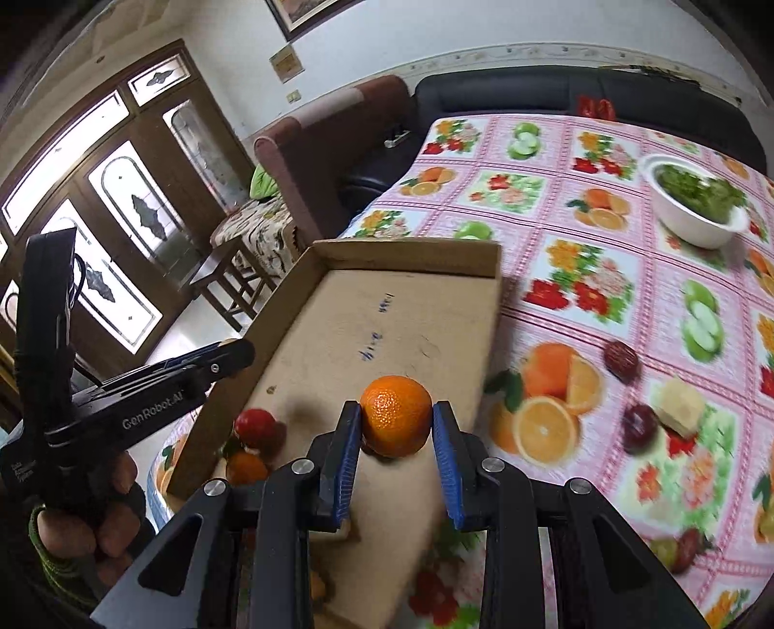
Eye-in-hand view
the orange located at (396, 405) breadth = 2.7 cm
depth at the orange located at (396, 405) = 11.6 cm
